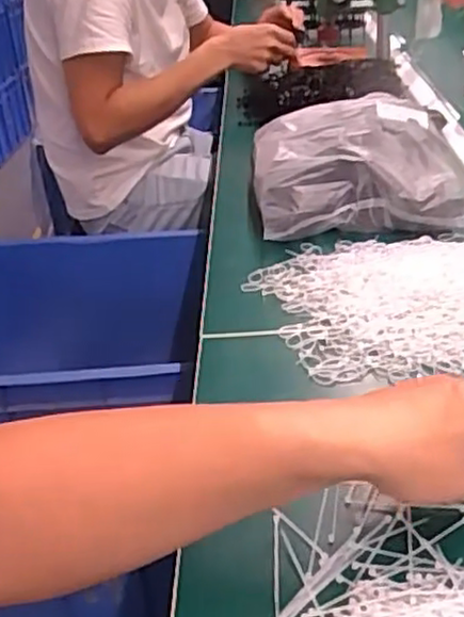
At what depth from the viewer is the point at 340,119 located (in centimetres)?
94.0

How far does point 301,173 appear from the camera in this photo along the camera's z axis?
2.753ft

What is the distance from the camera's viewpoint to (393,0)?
1.353 meters

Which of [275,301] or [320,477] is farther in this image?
[275,301]

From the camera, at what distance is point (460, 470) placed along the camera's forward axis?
1.313 ft

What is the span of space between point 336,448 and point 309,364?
24.0 centimetres

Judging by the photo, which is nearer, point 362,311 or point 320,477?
point 320,477

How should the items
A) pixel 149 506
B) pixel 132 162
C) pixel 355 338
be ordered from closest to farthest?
pixel 149 506
pixel 355 338
pixel 132 162

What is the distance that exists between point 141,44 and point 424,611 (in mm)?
1102

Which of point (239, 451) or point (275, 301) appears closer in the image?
point (239, 451)

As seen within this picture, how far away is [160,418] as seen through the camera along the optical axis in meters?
0.411

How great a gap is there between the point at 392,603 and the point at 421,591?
19 mm

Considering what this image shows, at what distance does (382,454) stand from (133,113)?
3.160ft

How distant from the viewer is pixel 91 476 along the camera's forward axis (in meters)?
0.390

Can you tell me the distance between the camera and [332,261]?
771 mm

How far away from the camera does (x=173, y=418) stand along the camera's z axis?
1.348ft

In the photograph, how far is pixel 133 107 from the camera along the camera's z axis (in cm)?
123.6

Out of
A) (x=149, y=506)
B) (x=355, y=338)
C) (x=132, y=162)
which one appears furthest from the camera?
(x=132, y=162)

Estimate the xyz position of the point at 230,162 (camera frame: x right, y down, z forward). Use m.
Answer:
(0.002, -0.219, 1.109)

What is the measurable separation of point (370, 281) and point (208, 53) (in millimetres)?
674

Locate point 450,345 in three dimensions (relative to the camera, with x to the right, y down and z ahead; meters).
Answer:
(0.191, 0.032, 0.628)

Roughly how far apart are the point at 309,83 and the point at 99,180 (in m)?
0.427

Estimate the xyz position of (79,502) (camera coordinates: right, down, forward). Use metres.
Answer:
(-0.076, 0.099, 0.387)
